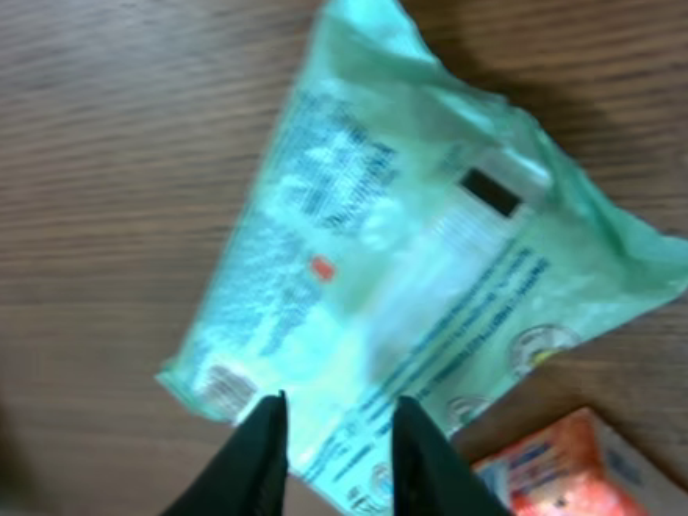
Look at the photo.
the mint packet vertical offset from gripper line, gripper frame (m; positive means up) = +0.030
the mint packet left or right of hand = right
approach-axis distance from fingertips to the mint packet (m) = 0.008
